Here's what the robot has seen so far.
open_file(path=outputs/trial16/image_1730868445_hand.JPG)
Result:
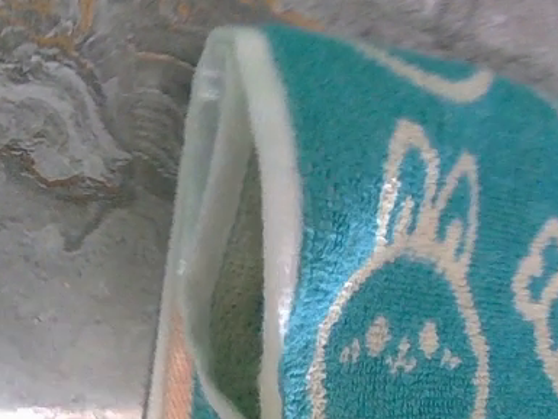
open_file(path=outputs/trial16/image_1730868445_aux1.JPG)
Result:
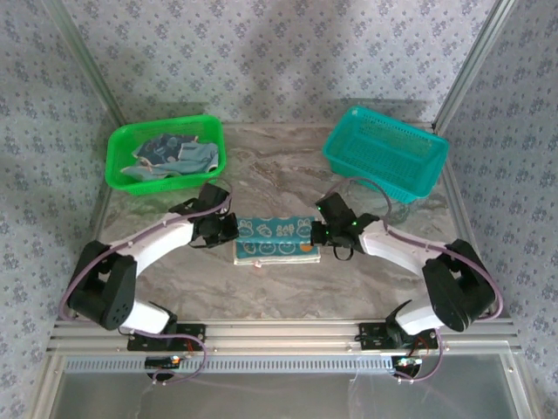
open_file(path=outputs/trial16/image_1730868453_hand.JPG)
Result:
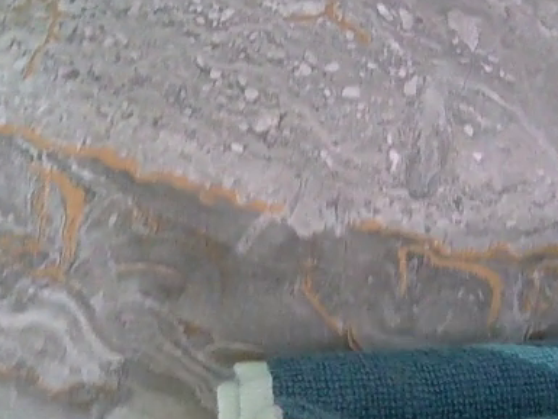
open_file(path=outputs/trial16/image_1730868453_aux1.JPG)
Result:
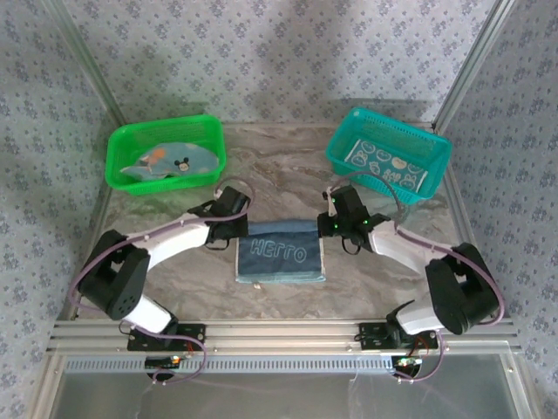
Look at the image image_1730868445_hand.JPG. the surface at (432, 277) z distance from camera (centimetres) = 11.6
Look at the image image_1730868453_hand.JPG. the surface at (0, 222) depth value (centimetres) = 12.6
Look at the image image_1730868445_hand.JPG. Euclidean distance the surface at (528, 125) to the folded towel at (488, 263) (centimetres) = 3.6
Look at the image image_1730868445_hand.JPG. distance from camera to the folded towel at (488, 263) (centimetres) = 12.4
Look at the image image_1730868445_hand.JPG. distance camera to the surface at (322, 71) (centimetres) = 10.7
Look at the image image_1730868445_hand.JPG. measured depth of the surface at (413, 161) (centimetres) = 11.4
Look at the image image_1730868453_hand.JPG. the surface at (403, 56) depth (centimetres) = 14.5
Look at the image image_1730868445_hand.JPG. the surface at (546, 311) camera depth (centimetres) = 13.2
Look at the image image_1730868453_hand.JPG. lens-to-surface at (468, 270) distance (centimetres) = 14.3
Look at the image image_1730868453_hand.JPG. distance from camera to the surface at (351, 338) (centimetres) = 13.7
